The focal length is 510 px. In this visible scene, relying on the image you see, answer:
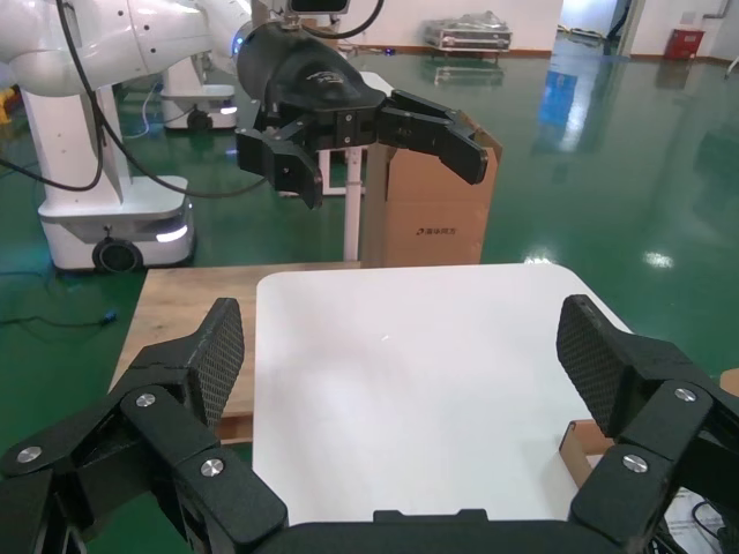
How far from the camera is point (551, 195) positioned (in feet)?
11.329

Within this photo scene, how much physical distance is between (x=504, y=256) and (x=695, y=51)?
768.4 cm

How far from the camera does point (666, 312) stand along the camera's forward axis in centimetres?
235.9

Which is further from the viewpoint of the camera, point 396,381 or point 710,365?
point 710,365

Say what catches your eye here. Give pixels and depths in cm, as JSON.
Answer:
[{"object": "tall carton", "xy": [424, 207], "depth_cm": 129.9}]

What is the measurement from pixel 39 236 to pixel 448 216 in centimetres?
222.2

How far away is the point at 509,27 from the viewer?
25.702 ft

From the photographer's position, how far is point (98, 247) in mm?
2166

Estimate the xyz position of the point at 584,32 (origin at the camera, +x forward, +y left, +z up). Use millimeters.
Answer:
(8671, -3728, 4227)

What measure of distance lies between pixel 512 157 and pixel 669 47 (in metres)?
5.955

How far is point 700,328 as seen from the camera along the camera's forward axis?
88.99 inches

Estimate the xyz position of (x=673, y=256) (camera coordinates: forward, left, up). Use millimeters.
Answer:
(2773, -1693, 112)

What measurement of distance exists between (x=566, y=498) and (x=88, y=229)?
2190 millimetres

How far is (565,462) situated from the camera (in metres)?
0.571

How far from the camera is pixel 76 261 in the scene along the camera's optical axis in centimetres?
221.0

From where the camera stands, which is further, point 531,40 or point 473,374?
point 531,40

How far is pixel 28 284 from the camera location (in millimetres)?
2172

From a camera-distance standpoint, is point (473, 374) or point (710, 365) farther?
point (710, 365)
